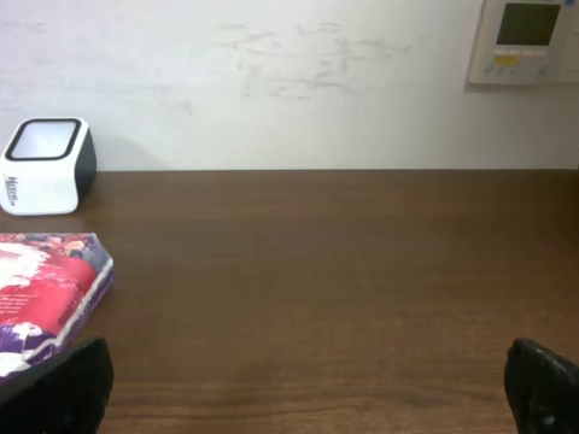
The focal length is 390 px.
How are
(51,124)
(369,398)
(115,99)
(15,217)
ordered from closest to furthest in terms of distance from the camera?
(369,398)
(15,217)
(51,124)
(115,99)

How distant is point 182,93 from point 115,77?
9.2 centimetres

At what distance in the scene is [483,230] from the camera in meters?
0.485

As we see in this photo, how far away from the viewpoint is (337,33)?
538 millimetres

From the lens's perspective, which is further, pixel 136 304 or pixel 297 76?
pixel 297 76

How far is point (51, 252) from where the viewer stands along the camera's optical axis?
1.052 ft

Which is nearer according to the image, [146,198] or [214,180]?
[146,198]

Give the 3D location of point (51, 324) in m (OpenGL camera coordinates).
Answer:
(-0.163, -0.074, -0.273)

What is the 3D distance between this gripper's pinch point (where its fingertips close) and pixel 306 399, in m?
0.203

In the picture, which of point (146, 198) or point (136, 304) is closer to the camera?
point (136, 304)

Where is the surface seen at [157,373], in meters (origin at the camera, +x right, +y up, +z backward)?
(-0.097, -0.115, -0.292)

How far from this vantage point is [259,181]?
59.3 cm

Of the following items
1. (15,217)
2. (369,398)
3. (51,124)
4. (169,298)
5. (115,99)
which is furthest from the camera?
(115,99)

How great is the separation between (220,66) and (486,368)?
484 millimetres

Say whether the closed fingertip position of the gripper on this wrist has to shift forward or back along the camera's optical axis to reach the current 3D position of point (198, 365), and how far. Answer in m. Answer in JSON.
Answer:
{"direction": "forward", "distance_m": 0.204}

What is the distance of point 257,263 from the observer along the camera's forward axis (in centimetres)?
41.5

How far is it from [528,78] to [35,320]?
0.683 m

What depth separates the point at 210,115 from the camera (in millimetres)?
583

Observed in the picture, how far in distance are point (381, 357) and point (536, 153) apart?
543 mm

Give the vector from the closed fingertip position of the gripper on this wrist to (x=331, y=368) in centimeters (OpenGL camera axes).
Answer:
(2.9, -8.1, -20.3)

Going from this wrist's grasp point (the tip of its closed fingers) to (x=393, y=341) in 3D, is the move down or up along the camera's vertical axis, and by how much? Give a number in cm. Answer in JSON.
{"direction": "down", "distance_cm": 6.9}

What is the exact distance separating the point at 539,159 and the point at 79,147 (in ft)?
2.360

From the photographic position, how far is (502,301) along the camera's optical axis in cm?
36.9

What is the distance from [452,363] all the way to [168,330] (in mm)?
232

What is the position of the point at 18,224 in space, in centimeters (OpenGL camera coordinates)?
(-31.9, -0.9, -47.0)

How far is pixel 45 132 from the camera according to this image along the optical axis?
0.513 metres

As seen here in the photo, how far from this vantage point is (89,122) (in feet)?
1.887
